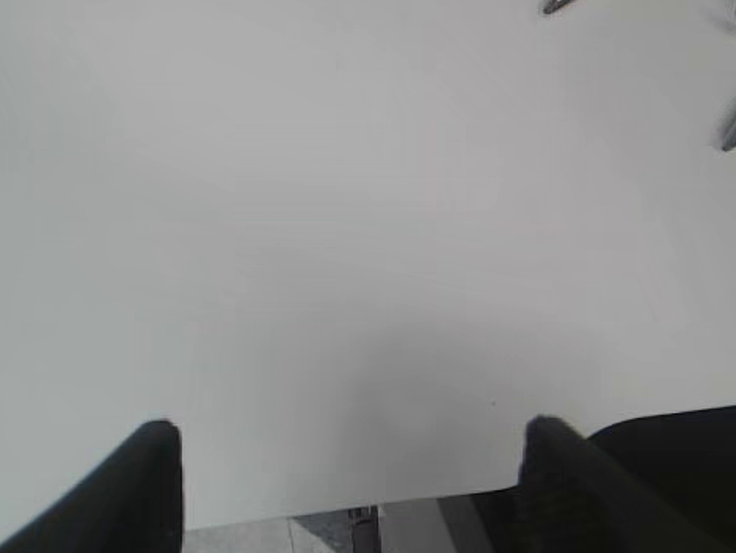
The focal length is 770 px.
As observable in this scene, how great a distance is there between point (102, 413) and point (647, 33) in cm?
27.5

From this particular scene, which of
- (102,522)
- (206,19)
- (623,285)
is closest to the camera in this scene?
(102,522)

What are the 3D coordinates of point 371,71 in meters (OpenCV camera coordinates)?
(0.001, -0.083, 0.313)

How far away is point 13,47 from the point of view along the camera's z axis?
304 mm

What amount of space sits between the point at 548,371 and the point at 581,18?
14.6 cm

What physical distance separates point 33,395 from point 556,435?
273mm

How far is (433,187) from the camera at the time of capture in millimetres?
322

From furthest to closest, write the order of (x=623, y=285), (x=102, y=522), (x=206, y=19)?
(x=623, y=285) → (x=206, y=19) → (x=102, y=522)

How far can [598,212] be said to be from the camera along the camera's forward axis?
0.328 meters

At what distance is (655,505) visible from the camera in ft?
0.302

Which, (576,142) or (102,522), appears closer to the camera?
(102,522)

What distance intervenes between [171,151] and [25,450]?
0.142 m

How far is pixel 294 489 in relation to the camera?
0.337 metres

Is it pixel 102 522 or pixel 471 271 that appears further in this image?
pixel 471 271

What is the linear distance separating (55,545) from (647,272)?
0.295 metres

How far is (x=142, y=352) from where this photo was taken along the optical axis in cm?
32.4

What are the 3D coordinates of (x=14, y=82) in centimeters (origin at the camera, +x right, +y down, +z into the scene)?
(-14.1, -7.8, 30.6)

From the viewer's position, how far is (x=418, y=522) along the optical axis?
890mm

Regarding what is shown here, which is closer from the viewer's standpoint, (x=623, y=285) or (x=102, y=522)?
(x=102, y=522)

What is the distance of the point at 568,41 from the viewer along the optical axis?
0.317 meters

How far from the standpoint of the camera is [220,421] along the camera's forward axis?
330mm

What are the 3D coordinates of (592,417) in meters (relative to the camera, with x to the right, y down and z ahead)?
(0.097, 0.061, 0.341)

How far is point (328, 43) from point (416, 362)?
0.137m
